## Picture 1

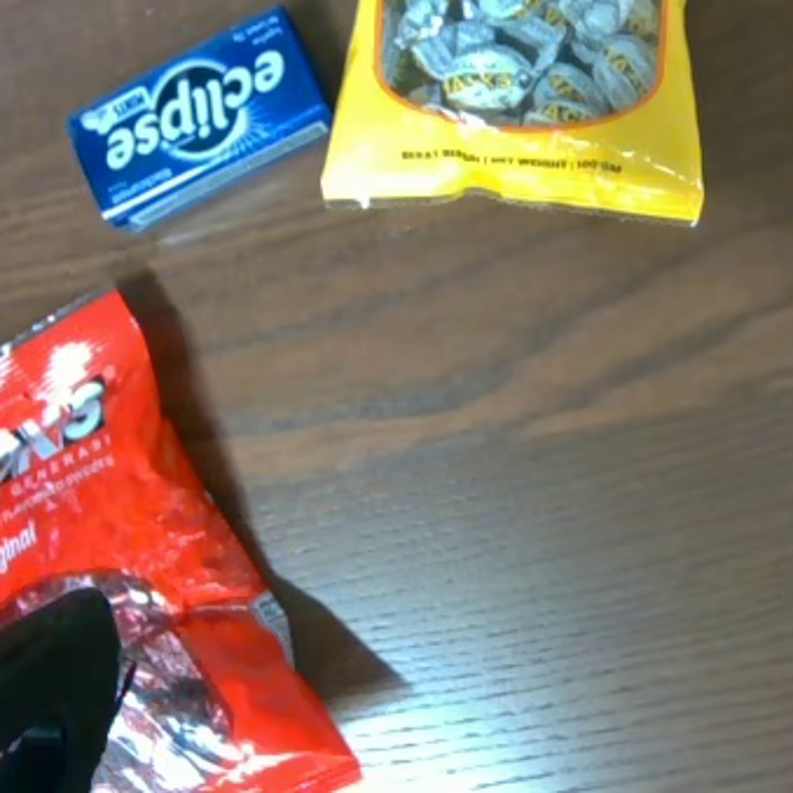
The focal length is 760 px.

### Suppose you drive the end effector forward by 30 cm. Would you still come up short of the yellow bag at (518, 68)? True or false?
false

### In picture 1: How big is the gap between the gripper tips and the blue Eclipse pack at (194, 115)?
19.0 cm

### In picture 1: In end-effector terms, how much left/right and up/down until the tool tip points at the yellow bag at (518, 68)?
right by 1.1 cm, up by 5.9 cm

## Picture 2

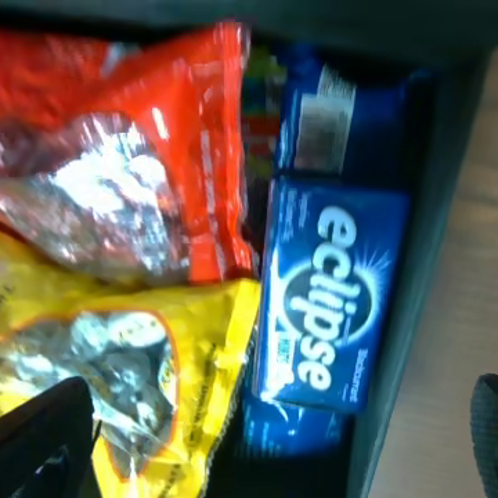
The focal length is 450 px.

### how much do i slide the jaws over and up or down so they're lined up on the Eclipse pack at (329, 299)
right by 1.6 cm, up by 0.1 cm

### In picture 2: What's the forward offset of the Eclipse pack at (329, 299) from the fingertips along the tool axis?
4.5 cm

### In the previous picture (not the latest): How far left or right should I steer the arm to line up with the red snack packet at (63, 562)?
left by 11.9 cm

